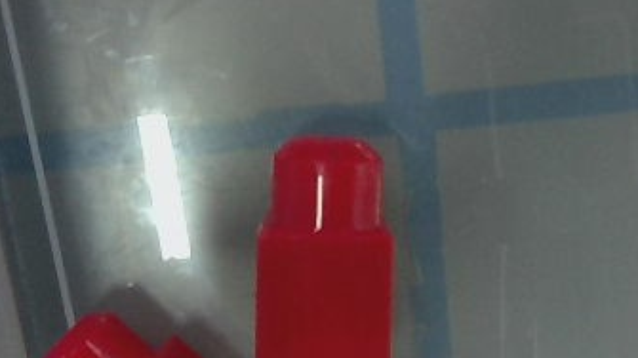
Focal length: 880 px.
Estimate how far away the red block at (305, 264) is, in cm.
19.6
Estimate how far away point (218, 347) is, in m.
0.238
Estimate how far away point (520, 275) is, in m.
0.236
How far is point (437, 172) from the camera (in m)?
0.232
